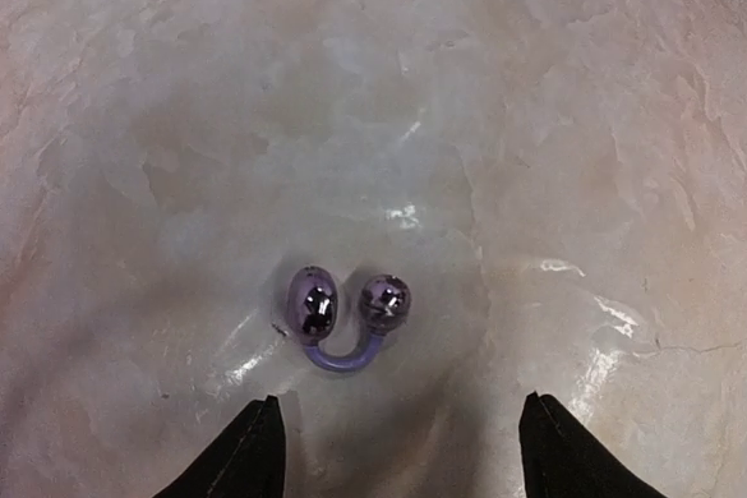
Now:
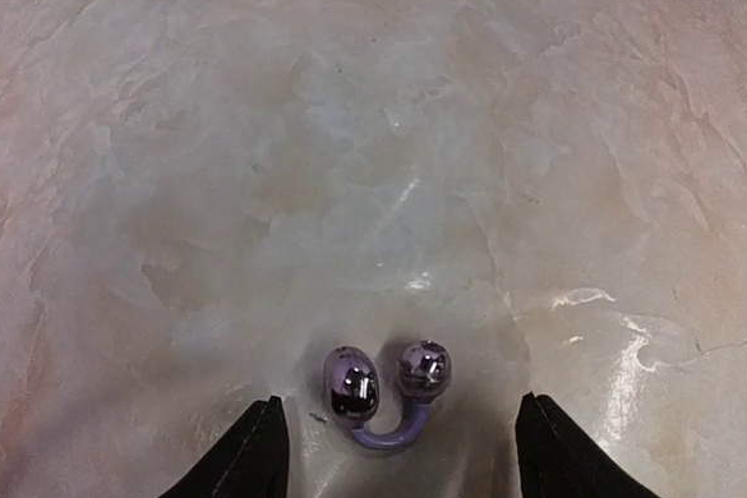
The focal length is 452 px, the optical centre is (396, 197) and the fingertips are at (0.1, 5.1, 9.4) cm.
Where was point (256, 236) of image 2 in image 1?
[253, 152]
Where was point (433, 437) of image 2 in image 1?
[382, 367]
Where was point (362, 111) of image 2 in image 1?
[376, 50]
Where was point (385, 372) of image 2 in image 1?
[349, 298]
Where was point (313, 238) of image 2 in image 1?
[306, 162]
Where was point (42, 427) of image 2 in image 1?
[28, 303]
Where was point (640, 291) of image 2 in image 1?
[611, 274]
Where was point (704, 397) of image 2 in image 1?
[652, 392]
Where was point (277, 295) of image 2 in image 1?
[263, 210]
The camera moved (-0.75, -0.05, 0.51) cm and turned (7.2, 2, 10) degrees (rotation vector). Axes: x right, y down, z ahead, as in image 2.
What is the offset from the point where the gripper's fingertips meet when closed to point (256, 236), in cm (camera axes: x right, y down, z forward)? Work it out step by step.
Match in image 1: (253, 152)
Lens distortion: small
With the camera's turn undone = (253, 152) rotated by (-7.2, -2, -10) degrees = (235, 236)
Shift in x = 235 - 256 = -21 px
Pixels from centre = 235 - 396 = -161 px
Depth = (focal length · move right - pixels from centre · move ahead) / shift = (452 · (-0.75) - (-161) · 0.51) / (-21) = (-339 - (-82.11)) / (-21) = -256.89 / (-21) = 12.2 cm
Right of the camera = (x - centre x) · depth / focal length = (256 - 396) · 12.2 / 452 = -3.8 cm
Down from the camera = (y - centre y) · depth / focal length = (236 - 197) · 12.2 / 452 = 1.1 cm
From the fingertips = (right, down, depth) - fingertips = (-3.8, 1.1, 12.2) - (0.1, 5.1, 9.4) = (-3.9, -4.0, 2.8) cm
Would closing now pinch that exact spot? no
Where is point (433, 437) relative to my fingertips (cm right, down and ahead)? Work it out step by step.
Match in image 1: (382, 367)
Lens distortion: too large to triangulate
Estimated depth ≈ 10.0 cm
Right of the camera ≈ 0.9 cm
Down from the camera ≈ 5.9 cm
From the fingertips = (right, down, depth) - fingertips = (0.9, 5.9, 10.0) - (0.1, 5.1, 9.4) = (0.8, 0.8, 0.6) cm
Would closing now pinch that exact spot? yes
